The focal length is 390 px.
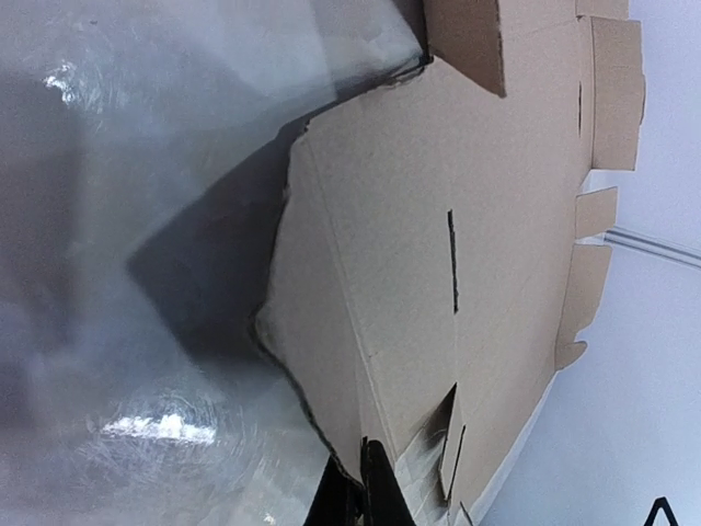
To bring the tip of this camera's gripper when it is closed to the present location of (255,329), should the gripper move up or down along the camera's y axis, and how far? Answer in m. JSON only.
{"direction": "up", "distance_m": 0.033}

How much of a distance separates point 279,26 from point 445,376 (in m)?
0.18

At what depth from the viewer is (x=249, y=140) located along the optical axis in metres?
0.09

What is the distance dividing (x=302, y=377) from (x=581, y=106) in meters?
0.34

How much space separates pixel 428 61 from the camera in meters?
0.12

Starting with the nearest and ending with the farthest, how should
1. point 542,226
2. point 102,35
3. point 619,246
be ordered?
point 102,35 < point 542,226 < point 619,246

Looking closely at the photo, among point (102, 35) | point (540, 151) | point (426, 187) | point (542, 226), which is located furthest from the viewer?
point (542, 226)

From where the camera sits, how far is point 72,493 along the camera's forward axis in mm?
69

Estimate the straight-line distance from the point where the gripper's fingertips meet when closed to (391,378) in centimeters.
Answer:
6.9

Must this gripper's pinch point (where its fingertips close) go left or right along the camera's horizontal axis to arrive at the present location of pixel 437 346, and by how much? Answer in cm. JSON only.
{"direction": "right", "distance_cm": 4.1}

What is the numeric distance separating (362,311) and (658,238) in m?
0.83

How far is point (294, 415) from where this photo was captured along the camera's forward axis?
0.12 meters

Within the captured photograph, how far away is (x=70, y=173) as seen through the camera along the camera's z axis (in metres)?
0.06

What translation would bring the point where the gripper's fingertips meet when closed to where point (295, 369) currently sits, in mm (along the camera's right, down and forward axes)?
(-19, -18, 22)

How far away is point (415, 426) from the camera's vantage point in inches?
7.73

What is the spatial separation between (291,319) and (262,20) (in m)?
0.08

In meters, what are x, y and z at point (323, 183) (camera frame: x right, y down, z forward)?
(-0.008, -0.022, 0.106)

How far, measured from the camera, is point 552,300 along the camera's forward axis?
0.37m

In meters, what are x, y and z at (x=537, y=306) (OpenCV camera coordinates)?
(0.169, 0.039, 0.323)

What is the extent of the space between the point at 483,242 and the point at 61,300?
7.22 inches

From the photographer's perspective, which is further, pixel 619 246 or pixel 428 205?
pixel 619 246

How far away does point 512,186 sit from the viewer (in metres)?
0.20

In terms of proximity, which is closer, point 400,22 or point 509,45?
point 400,22

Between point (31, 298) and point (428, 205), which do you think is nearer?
point (31, 298)

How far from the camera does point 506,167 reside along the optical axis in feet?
0.63

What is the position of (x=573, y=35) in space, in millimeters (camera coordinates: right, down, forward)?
(183, -188, 244)

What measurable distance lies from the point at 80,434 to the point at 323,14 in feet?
0.40
